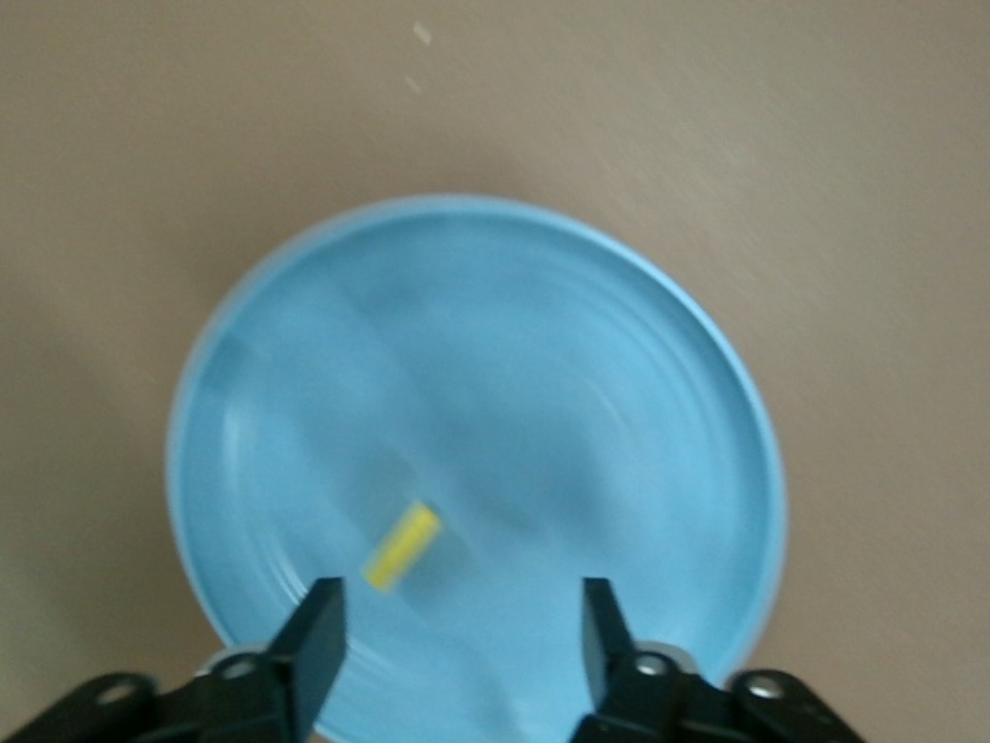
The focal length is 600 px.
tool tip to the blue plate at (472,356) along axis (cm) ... 4.2
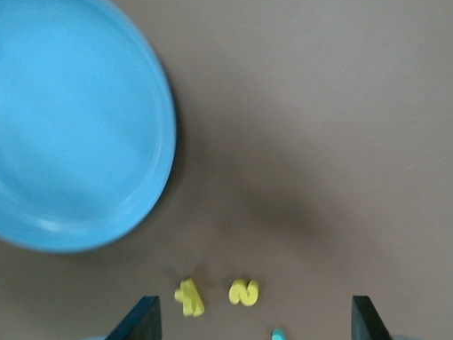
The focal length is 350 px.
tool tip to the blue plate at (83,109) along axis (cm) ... 10.9
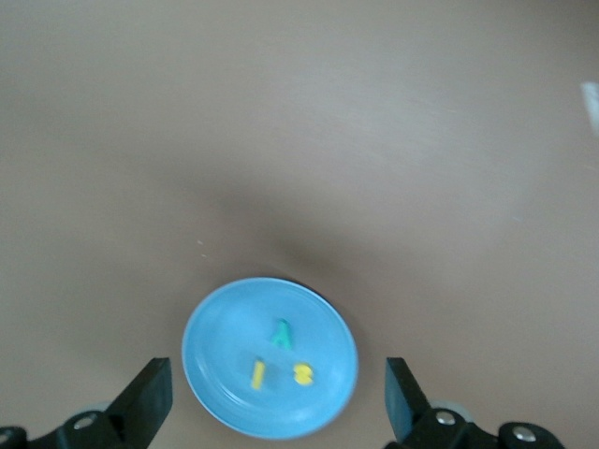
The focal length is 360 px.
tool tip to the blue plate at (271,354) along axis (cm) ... 25.6
